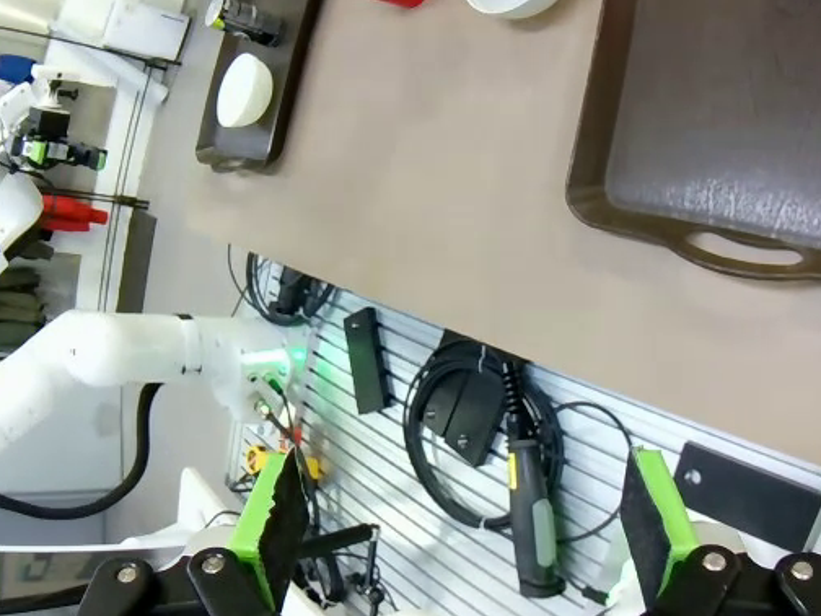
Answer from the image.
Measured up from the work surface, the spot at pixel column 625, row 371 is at 0.000m.
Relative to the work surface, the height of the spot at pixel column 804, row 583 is 0.307m.
